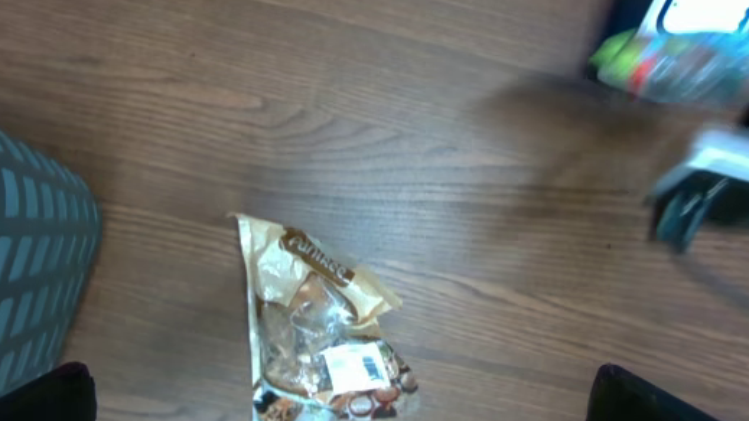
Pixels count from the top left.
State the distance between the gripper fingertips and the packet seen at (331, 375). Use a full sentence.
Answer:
Right now, the packet seen at (331, 375) is 34.1 cm from the gripper tips.
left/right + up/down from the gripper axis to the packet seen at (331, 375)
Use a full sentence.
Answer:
In the gripper's own frame, pointing the fingers straight at the packet seen at (331, 375) calls for a shift of 0.4 cm to the left and 23.5 cm down.
